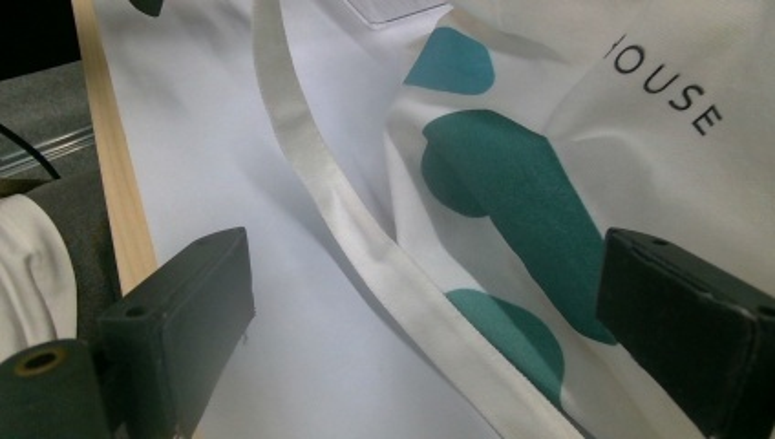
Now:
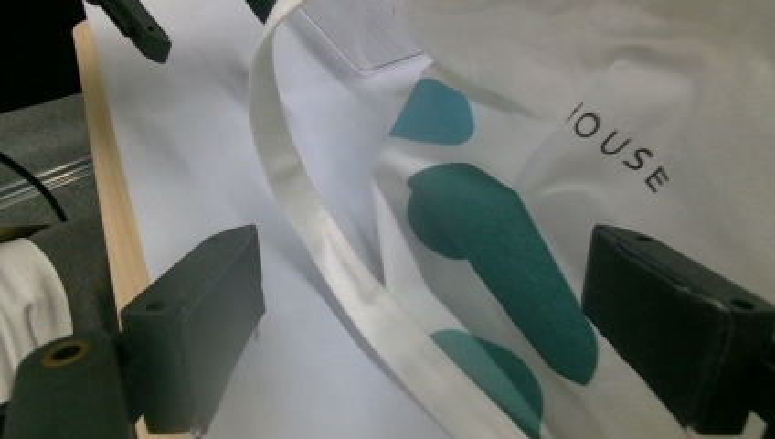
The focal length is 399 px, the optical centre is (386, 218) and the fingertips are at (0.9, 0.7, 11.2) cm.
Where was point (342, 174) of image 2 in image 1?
[352, 131]
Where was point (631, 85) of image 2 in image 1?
[686, 8]
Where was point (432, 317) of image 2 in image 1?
[446, 275]
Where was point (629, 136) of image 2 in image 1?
[678, 70]
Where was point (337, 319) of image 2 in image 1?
[345, 276]
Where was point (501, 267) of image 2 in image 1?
[526, 219]
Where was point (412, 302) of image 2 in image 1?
[425, 259]
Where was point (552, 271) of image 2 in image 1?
[584, 222]
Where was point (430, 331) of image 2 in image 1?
[445, 290]
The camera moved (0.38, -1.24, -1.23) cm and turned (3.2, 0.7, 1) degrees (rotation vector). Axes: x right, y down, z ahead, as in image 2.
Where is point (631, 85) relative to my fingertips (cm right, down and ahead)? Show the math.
In image 1: (686, 8)
Lens distortion: small
Corrected for the turn = (686, 8) rotated by (-3.2, -0.7, -1) degrees = (667, 32)
Shift in y = 32 - 85 = -53 px
Pixels from centre = 32 - 218 = -186 px
Depth = (focal length * move down - pixels from centre * move ahead) / shift = (399 * (-1.24) - (-186) * (-1.23)) / (-53) = (-494.76 - 228.78) / (-53) = -723.54 / (-53) = 13.7 cm
Right of the camera ≈ 8.5 cm
Down from the camera ≈ -4.7 cm
Offset = (right, down, depth) - fingertips = (8.5, -4.7, 13.7) - (0.9, 0.7, 11.2) = (7.6, -5.4, 2.5) cm
Is that point where the fingertips would close? no
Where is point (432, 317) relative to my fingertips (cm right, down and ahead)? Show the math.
In image 1: (446, 275)
Lens distortion: small
Corrected for the turn = (446, 275) rotated by (-3.2, -0.7, -1) degrees = (443, 297)
Shift in y = 297 - 317 = -20 px
Pixels from centre = 297 - 218 = 79 px
Depth = (focal length * move down - pixels from centre * move ahead) / shift = (399 * (-1.24) - 79 * (-1.23)) / (-20) = (-494.76 - (-97.17)) / (-20) = -397.59 / (-20) = 19.9 cm
Right of the camera = (x - centre x) * depth / focal length = (432 - 386) * 19.9 / 399 = 2.3 cm
Down from the camera = (y - centre y) * depth / focal length = (317 - 218) * 19.9 / 399 = 4.9 cm
Offset = (right, down, depth) - fingertips = (2.3, 4.9, 19.9) - (0.9, 0.7, 11.2) = (1.4, 4.2, 8.7) cm
Is that point where the fingertips would close? no
